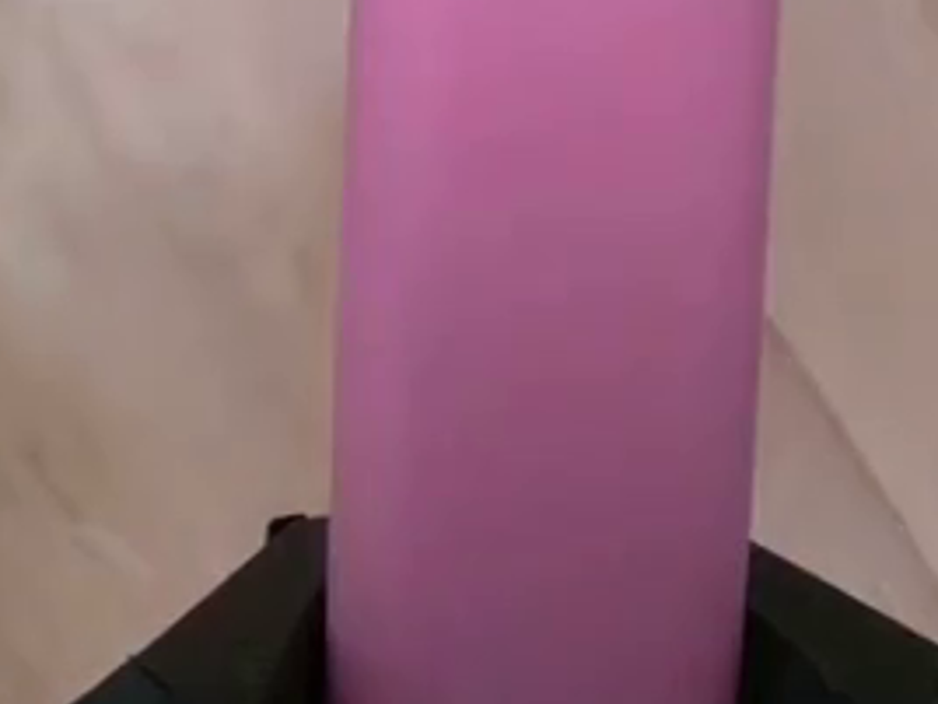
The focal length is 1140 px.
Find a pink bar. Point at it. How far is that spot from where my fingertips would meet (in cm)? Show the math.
Where the fingertips would meet: pixel (514, 581), depth: about 11.0 cm
Pink bar: pixel (551, 323), depth: about 7.5 cm
Forward = object depth - fingertip depth = 7.5 - 11.0 = -3.5 cm
Right of the fingertips: about -0.1 cm
Down from the fingertips: about -2.3 cm
Total distance = sqrt(forward^2 + right^2 + down^2) = sqrt((-3.5)^2 + (-0.1)^2 + (-2.3)^2) = 4.2 cm
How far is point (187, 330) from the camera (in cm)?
17.1
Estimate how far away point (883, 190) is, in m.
0.177
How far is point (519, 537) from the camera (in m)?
0.076
